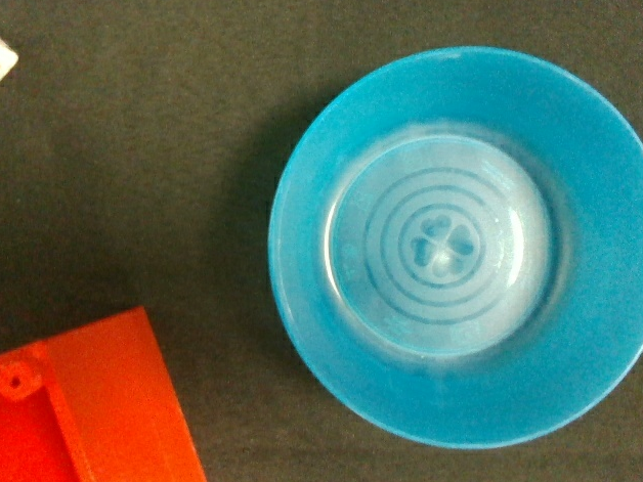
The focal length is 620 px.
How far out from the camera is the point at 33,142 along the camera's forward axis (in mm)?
235

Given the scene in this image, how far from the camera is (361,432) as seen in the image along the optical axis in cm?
23.3

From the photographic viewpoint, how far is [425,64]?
0.631ft

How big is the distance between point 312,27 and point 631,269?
0.140 meters

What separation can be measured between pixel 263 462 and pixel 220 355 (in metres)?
0.043

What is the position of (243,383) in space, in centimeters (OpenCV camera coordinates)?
(-2.9, 5.3, 23.4)

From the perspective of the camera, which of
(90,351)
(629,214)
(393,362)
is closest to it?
(90,351)

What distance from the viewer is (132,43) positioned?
23.4cm

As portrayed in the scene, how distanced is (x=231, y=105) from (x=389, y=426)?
128 mm

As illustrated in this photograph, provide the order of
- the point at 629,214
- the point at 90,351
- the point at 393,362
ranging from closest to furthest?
the point at 90,351 < the point at 629,214 < the point at 393,362

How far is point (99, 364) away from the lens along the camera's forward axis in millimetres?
179

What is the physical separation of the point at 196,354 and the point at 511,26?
17.0cm

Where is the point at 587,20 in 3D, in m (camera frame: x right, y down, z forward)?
(0.098, -0.081, 0.232)

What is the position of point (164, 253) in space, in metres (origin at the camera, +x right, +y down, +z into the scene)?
(-0.059, 0.005, 0.234)

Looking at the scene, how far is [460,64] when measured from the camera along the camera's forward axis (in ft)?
0.644

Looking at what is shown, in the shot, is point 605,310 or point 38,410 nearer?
point 605,310

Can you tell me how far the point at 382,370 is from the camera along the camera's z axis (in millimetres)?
220

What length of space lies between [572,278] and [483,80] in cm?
7.9

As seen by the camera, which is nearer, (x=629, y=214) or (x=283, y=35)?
(x=629, y=214)

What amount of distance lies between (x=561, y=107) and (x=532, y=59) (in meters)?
0.022

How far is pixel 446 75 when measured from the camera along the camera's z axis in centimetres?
20.1

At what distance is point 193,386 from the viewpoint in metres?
0.234

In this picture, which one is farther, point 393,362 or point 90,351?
point 393,362
